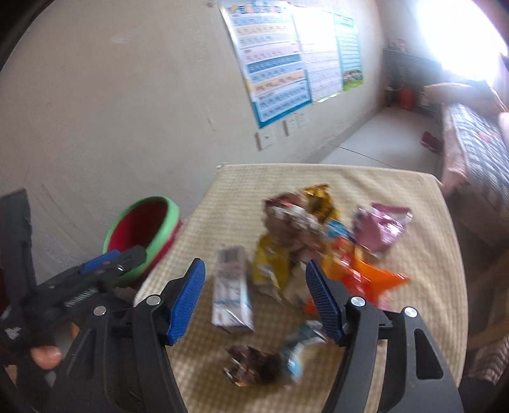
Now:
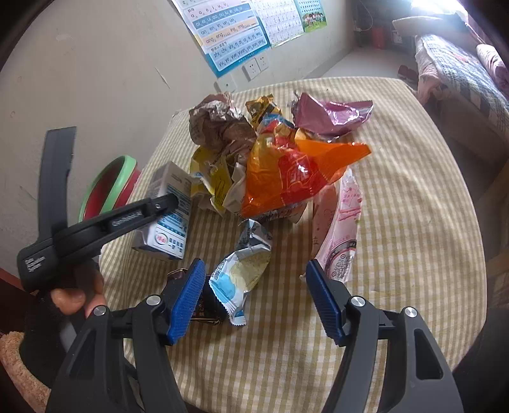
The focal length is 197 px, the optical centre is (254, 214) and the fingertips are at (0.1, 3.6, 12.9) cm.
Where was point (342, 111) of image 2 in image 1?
[390, 225]
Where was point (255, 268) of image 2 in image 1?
[312, 352]
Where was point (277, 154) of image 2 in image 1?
[342, 271]
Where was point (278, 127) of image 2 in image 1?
[344, 244]
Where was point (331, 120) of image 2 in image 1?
[382, 237]
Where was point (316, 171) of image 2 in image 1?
[369, 292]
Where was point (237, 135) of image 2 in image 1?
[308, 241]
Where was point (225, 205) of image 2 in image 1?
[287, 297]
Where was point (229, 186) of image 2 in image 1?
[290, 278]
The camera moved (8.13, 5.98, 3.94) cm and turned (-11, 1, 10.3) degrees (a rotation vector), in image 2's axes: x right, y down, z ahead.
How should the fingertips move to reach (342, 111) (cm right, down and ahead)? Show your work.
Match in image 1: (390, 225)
Lens distortion: too large to triangulate
Depth by eye ≈ 18.7 cm
Right of the camera ≈ 10.1 cm
Down from the camera ≈ -11.8 cm
Offset = (right, down, depth) − fingertips = (10.1, -11.8, 18.7) − (0.1, 3.6, 12.9) = (10.0, -15.4, 5.8) cm
Between the fingers? no
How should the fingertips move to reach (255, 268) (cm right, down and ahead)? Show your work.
Match in image 1: (312, 352)
Lens distortion: too large to triangulate
Depth by eye ≈ 16.0 cm
Right of the camera = (x − centre x) × depth / focal length = (255 − 254) × 16.0 / 197 = 0.1 cm
Down from the camera = (y − centre y) × depth / focal length = (268 − 214) × 16.0 / 197 = 4.4 cm
Offset = (right, down, depth) − fingertips = (0.1, 4.4, 16.0) − (0.1, 3.6, 12.9) = (0.0, 0.8, 3.1) cm
Between the fingers? no
